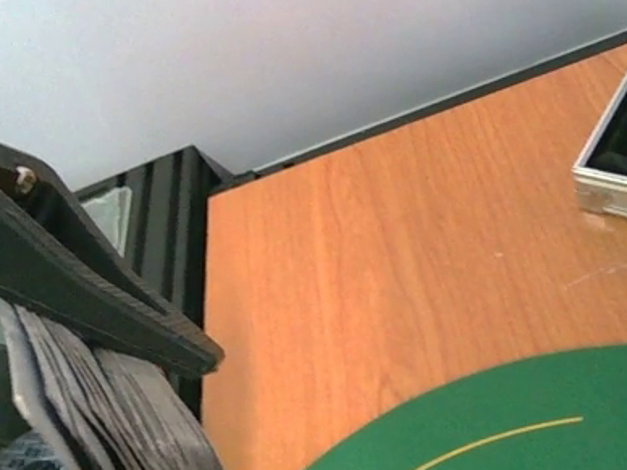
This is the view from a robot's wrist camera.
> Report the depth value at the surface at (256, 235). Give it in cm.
46 cm
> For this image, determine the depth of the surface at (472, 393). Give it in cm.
32 cm
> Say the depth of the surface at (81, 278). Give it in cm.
12 cm
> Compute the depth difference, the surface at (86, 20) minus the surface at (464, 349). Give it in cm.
12 cm
